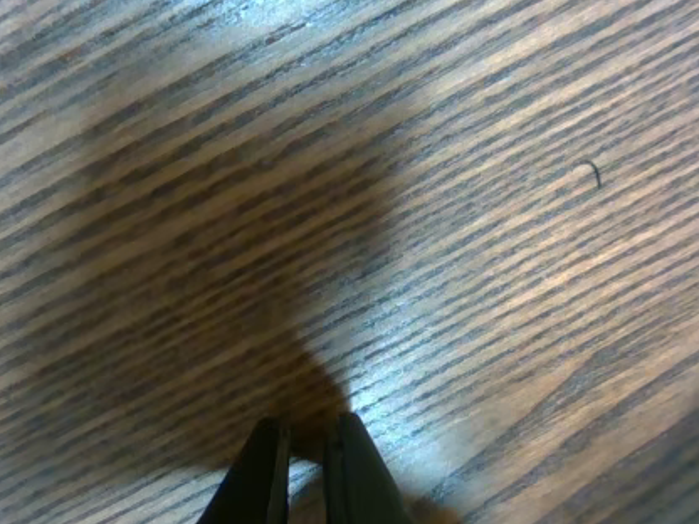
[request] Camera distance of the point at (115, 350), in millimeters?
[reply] 85 millimeters
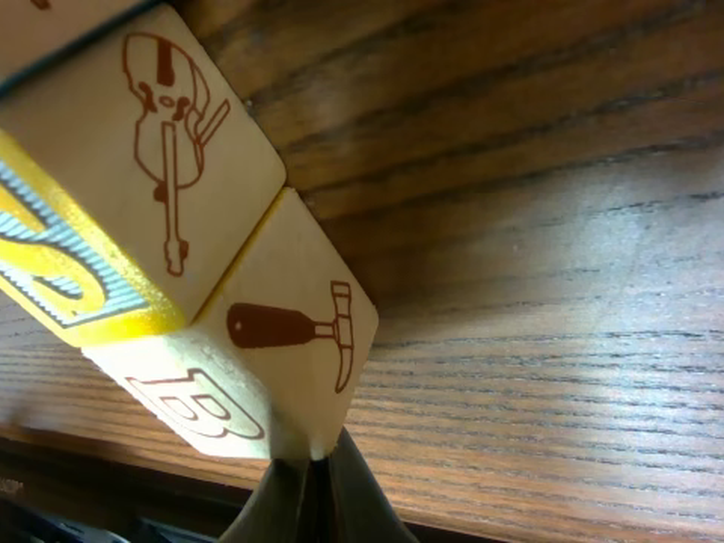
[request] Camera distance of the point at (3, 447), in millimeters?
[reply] 256 millimeters
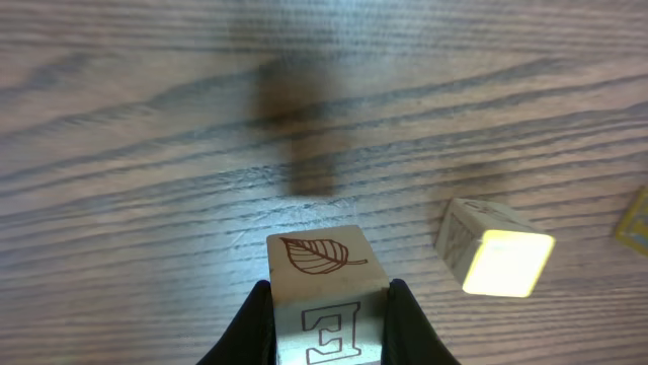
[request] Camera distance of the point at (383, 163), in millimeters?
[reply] 143 millimeters
